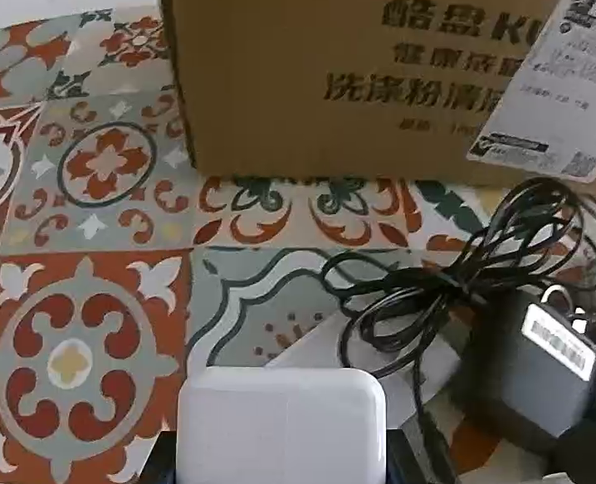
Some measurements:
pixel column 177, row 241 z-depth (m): 0.213
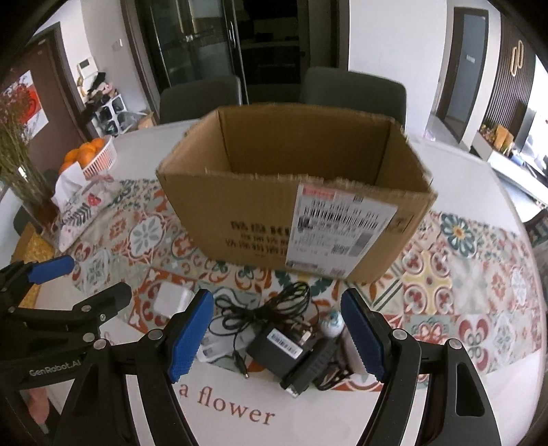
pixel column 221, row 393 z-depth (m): 0.187
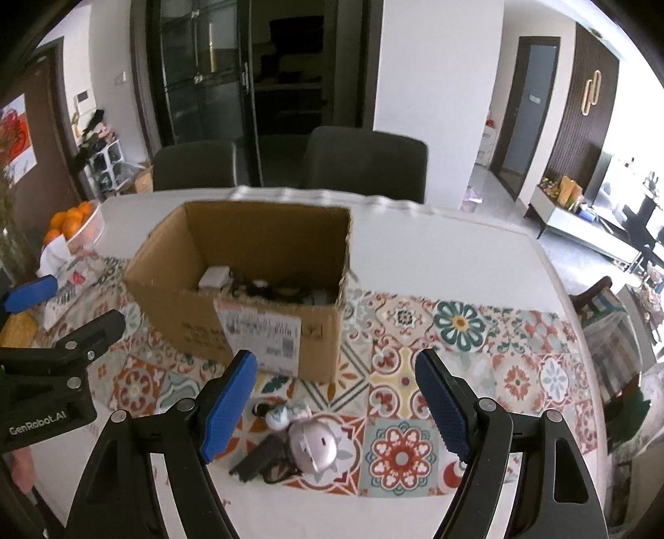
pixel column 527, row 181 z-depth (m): 1.988
